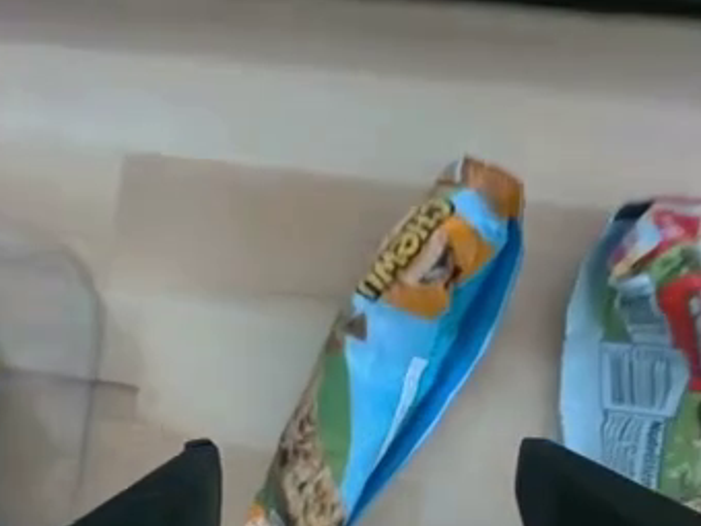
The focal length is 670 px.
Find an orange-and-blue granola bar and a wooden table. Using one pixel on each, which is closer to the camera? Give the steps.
Orange-and-blue granola bar: at (388, 366), depth ~ 18.4 cm
Wooden table: at (184, 118), depth ~ 20.8 cm
Compare the depths: 18.4 < 20.8
Closer to the camera: orange-and-blue granola bar
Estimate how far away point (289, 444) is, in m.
0.190
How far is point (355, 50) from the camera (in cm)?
19.6
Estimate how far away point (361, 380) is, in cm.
18.3
